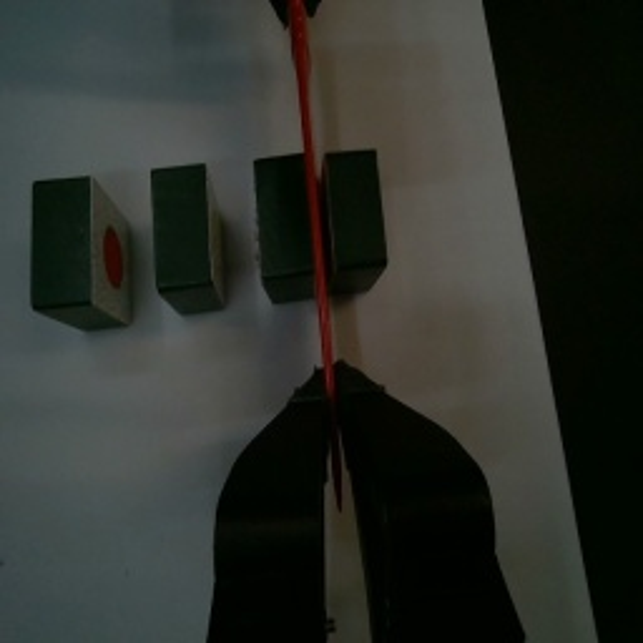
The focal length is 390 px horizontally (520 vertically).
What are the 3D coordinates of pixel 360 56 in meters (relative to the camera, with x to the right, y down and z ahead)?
(0.017, -0.091, 0.174)

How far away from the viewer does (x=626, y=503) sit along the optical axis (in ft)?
0.482

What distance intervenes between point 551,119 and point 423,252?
0.259 ft

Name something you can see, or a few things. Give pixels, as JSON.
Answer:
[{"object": "thin red knife", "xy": [315, 252]}]

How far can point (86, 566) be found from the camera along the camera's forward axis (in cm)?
13.4

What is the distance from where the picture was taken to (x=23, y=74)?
6.46 inches

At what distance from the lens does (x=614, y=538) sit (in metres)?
0.145

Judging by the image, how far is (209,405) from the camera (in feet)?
0.476

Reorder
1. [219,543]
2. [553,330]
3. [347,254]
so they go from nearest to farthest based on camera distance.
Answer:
[219,543], [347,254], [553,330]

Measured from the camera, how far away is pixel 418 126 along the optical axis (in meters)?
0.170

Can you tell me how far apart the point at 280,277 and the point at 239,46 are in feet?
0.318

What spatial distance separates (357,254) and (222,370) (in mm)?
62

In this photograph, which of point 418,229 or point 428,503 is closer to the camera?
point 428,503

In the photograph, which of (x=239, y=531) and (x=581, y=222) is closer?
(x=239, y=531)

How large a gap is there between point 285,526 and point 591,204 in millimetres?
171

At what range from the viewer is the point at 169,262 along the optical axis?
0.120m

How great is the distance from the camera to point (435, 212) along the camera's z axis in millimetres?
164

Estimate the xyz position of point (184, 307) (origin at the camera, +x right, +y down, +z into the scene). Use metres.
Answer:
(-0.049, -0.004, 0.138)
